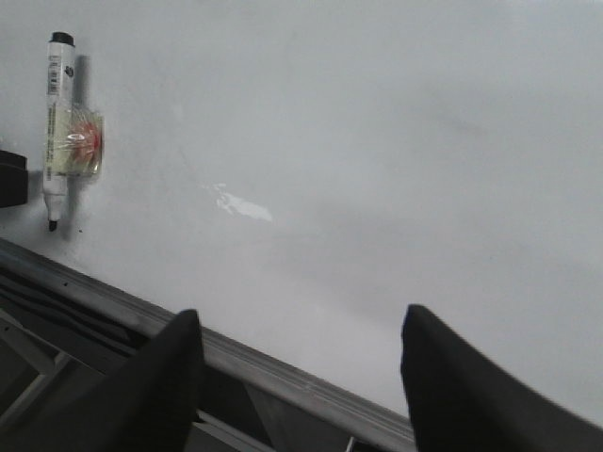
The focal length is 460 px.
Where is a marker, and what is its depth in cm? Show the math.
Pixel: (61, 49)
Endpoints: (54, 230), (62, 32)
Size in pixels = sqrt((62 - 54)**2 + (230 - 32)**2) = 198 px
True size ~ 13.9 cm
Distance from the camera = focal length * true size / size in pixels = 460 * 13.9 / 198 = 32.3 cm
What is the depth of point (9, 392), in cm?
115.7
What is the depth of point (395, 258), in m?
0.236
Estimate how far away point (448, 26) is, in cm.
22.3
